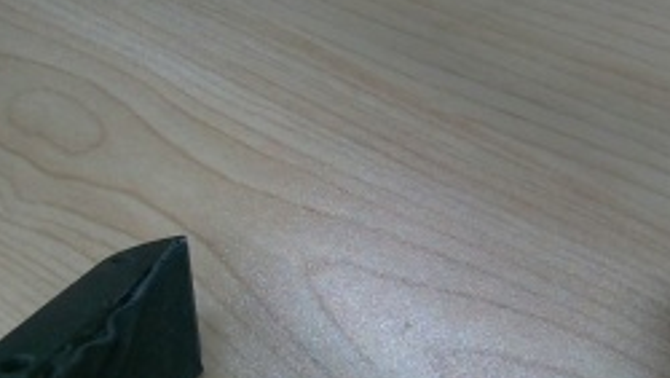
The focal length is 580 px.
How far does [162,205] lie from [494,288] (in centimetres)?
6.5

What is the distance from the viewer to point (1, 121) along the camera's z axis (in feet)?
0.44

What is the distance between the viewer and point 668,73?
12.0 centimetres

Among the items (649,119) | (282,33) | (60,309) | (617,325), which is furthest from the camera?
(282,33)

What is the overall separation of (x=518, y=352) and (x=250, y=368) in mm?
45

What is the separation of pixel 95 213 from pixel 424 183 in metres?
0.06

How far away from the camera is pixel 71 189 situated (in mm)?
122

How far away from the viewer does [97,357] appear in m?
0.06

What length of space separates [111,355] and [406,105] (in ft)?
0.26

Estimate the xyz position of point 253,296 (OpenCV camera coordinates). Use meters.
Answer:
(-0.014, 0.019, 0.105)

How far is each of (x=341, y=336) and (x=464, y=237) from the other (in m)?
0.03

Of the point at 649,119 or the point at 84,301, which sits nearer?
the point at 84,301

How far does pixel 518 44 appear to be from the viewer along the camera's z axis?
129mm

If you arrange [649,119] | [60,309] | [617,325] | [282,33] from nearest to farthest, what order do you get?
[60,309] → [617,325] → [649,119] → [282,33]

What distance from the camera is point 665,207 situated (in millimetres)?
104

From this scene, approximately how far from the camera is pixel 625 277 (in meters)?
0.10

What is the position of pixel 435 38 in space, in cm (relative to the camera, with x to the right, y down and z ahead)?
(2.3, -3.4, 13.2)

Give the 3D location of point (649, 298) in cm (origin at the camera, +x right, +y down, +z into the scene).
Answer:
(5.5, 1.9, 9.5)

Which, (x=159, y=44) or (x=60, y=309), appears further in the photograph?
(x=159, y=44)

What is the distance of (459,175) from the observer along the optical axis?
0.370 ft

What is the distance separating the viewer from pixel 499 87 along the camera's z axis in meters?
0.12

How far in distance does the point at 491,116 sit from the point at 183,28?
7.4 centimetres

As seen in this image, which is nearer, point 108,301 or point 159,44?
point 108,301
